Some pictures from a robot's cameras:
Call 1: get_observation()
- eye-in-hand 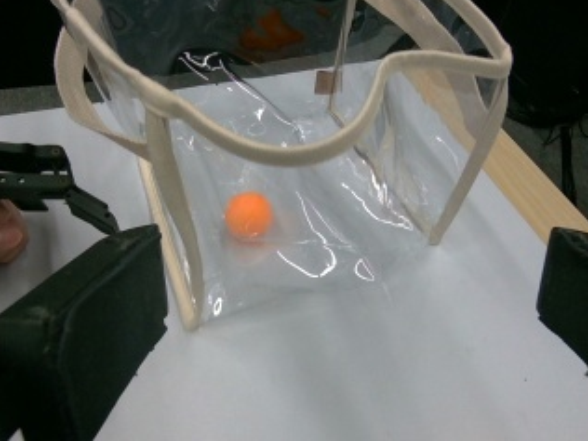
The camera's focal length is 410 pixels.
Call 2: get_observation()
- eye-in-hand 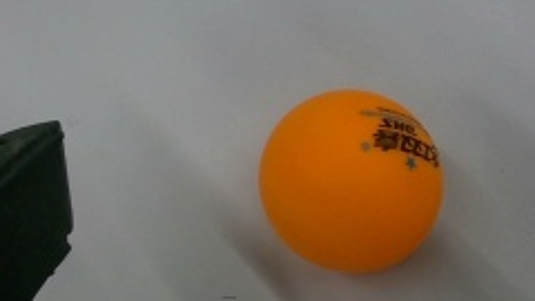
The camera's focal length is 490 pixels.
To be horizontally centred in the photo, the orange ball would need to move left.
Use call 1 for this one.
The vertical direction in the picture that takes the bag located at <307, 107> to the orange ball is down.
